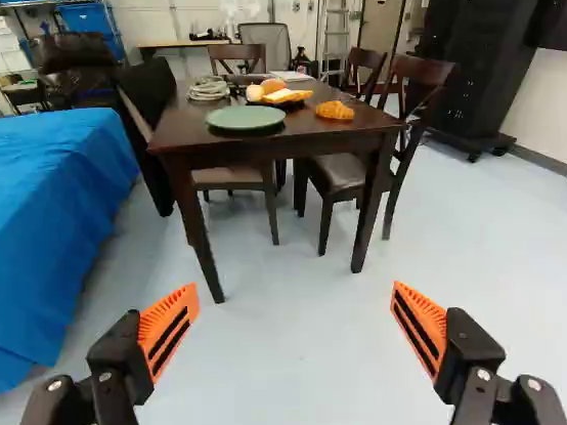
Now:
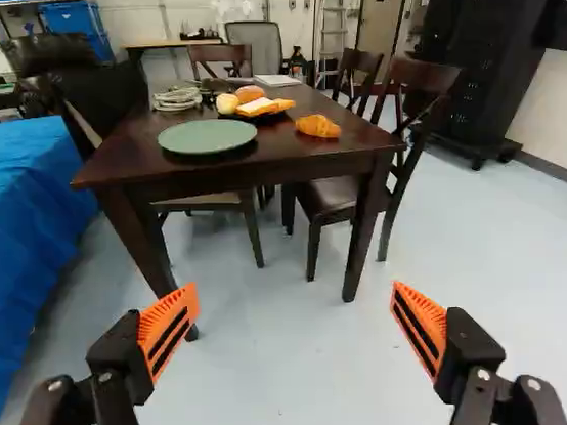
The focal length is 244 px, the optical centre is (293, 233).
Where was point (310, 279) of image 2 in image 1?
[321, 254]
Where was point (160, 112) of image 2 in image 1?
[195, 101]
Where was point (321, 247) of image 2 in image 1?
[332, 225]
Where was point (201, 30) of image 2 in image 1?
[210, 31]
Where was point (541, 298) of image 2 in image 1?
[530, 270]
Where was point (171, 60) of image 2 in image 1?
[180, 60]
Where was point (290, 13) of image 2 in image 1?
[294, 15]
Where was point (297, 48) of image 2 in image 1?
[301, 49]
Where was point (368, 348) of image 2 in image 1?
[375, 309]
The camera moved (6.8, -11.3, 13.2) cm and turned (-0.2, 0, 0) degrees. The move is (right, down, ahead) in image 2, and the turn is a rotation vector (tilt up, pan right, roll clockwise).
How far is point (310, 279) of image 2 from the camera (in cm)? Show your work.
Match in image 1: (321, 254)
Lens distortion: small
With the camera's turn undone = (321, 254) rotated by (0.2, 0, 0) degrees = (321, 253)
Shift in y = 253 − 279 = -26 px
Pixels from centre = 253 − 233 = 20 px
Depth = (focal length × move down − pixels from centre × move ahead) ÷ shift = (244 × (-11.3) − 20 × 13.2) ÷ (-26) = (-2757.2 − 264) ÷ (-26) = -3021.2 ÷ (-26) = 116.2 cm
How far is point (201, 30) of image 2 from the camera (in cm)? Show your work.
Match in image 1: (210, 31)
Lens distortion: small
With the camera's turn undone = (210, 31) rotated by (0.2, 0, 0) degrees = (210, 30)
Shift in x = 210 − 201 = 9 px, too small to triangulate
Depth ≈ 336.0 cm
